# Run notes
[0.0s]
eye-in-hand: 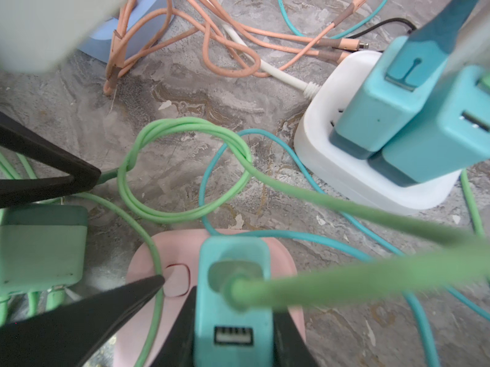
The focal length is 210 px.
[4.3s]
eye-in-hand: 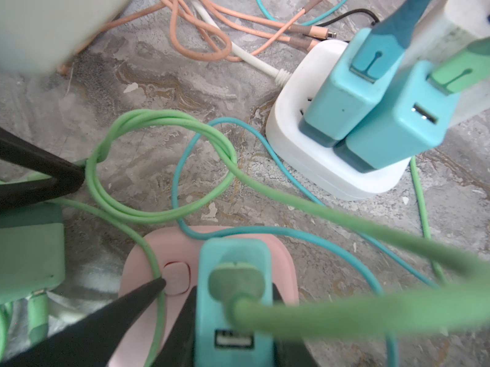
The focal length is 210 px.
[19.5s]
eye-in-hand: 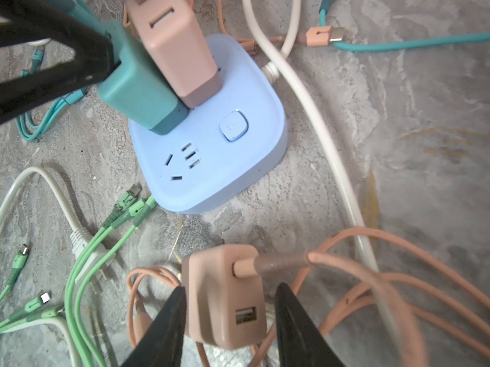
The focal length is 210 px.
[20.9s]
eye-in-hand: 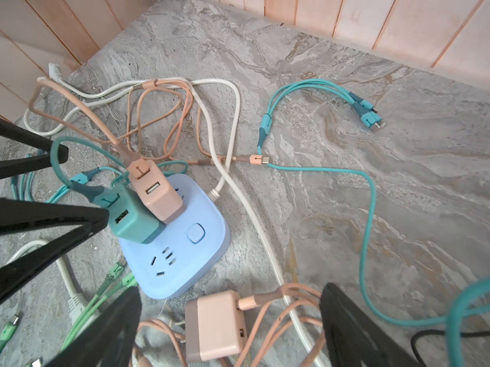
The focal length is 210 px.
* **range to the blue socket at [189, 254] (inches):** 7.4
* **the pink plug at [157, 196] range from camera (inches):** 6.3
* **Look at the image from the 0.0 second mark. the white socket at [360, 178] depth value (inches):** 5.3
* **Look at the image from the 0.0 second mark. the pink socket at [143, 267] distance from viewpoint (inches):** 4.4
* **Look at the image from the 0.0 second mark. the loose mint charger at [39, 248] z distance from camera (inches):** 4.4
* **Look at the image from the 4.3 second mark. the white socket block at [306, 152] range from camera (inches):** 5.5
